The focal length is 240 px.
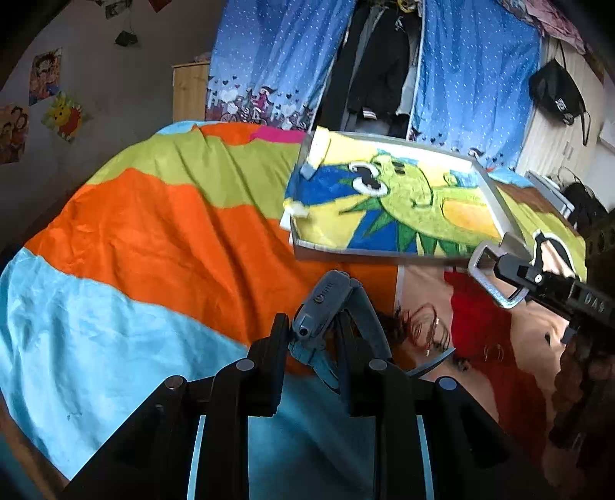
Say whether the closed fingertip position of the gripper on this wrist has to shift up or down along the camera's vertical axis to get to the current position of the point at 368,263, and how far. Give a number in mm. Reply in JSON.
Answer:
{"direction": "up", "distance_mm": 29}

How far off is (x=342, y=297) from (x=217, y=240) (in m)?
0.173

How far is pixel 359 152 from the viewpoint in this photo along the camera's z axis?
374 mm

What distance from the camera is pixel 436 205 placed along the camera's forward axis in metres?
0.322

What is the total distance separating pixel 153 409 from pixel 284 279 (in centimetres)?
18.5

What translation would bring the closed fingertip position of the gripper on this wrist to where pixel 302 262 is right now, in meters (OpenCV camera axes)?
(-0.006, -0.031, 0.125)

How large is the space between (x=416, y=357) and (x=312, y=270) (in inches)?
5.80

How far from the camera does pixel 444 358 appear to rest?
0.201 metres

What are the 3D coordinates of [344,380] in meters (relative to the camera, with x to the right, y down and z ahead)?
(0.013, 0.044, 0.078)

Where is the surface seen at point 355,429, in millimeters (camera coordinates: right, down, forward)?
(34, 124, 136)

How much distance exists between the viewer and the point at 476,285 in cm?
27.5

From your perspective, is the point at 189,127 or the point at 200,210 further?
the point at 189,127

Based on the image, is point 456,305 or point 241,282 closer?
point 241,282

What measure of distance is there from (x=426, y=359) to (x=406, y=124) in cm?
109.4

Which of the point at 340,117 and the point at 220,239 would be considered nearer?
the point at 220,239

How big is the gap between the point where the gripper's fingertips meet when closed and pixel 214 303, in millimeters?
105

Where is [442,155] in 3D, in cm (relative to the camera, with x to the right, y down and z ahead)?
(26.0, -20.0, 37.2)

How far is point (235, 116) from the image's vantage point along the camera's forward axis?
0.987 metres

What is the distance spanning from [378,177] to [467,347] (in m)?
0.279

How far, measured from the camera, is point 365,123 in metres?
1.044

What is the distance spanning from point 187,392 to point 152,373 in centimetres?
9.9

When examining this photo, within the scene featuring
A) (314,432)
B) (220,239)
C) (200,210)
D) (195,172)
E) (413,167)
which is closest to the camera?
(314,432)

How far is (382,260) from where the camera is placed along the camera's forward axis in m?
0.250

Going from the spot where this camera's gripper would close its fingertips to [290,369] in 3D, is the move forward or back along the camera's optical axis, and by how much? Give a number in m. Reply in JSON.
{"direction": "forward", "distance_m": 0.036}

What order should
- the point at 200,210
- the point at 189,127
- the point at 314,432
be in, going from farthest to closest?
1. the point at 189,127
2. the point at 200,210
3. the point at 314,432

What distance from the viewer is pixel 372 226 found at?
0.962 ft

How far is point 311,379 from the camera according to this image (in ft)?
0.534
